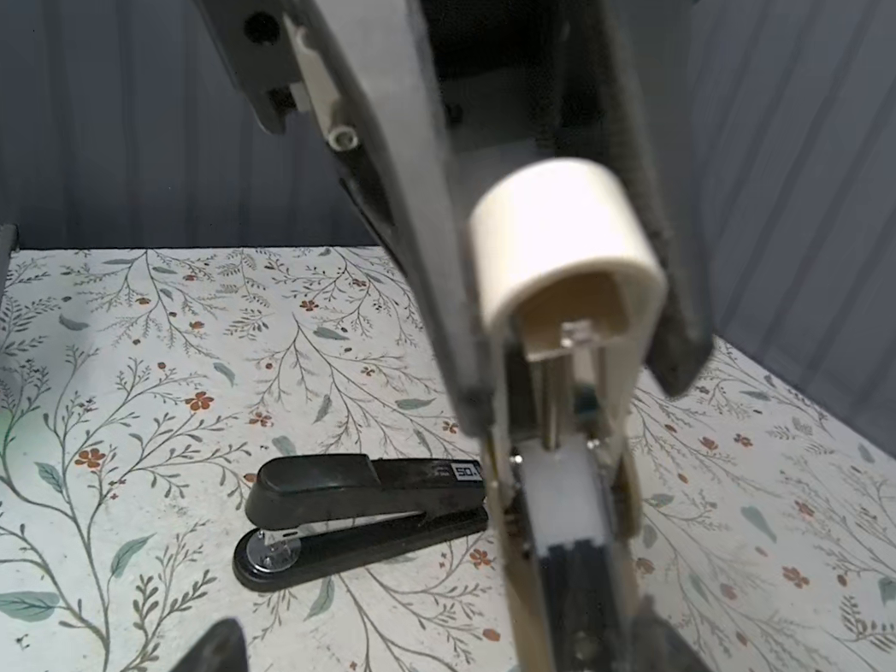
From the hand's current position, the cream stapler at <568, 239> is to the right.
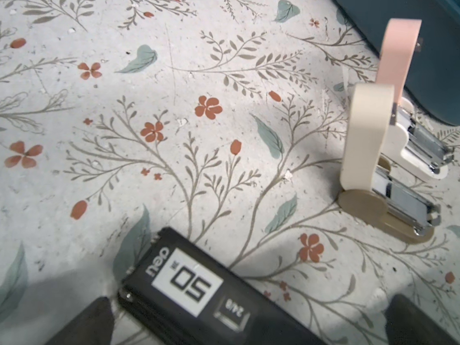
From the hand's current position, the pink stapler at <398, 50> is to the right.
